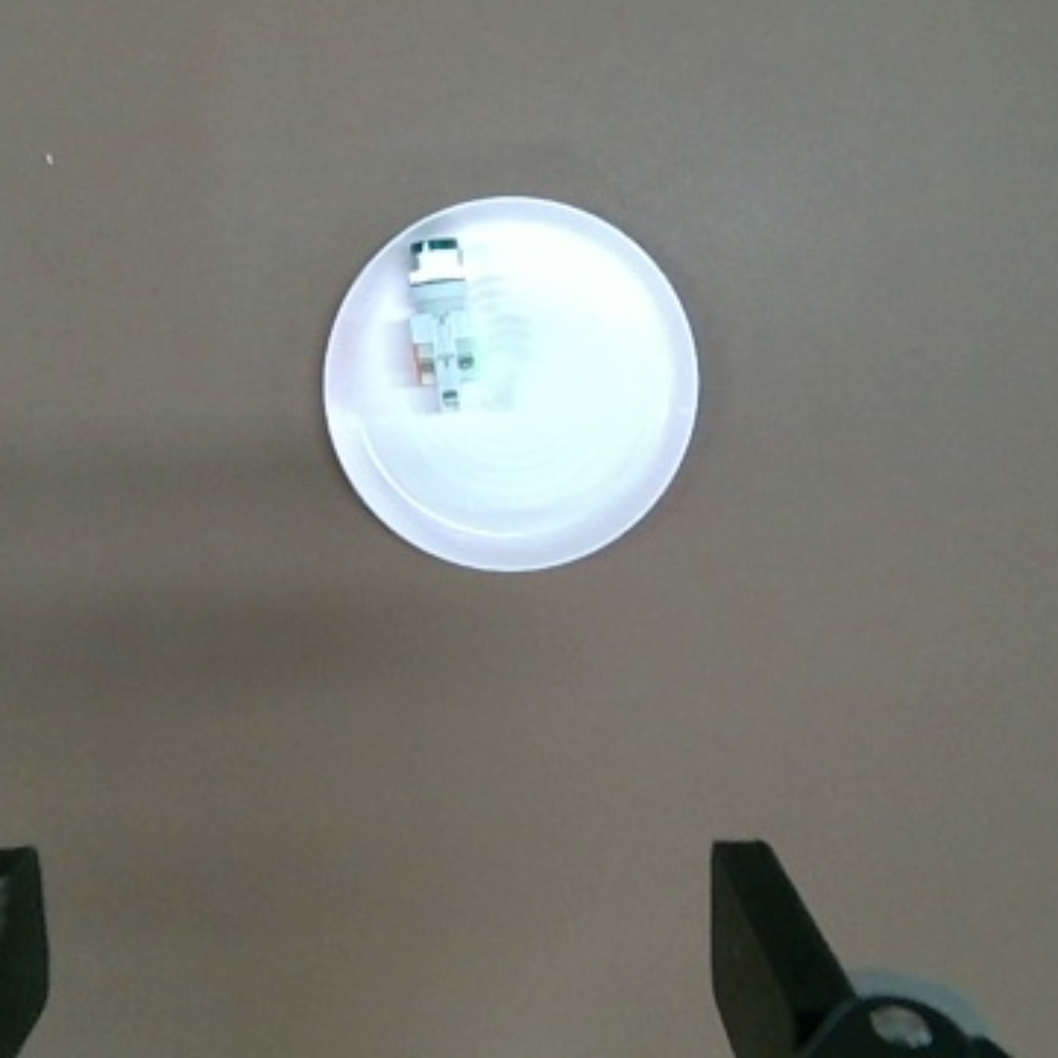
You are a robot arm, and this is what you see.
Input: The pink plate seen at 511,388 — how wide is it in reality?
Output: Maybe 0.187 meters.
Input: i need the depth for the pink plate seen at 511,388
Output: Depth: 0.577 meters.
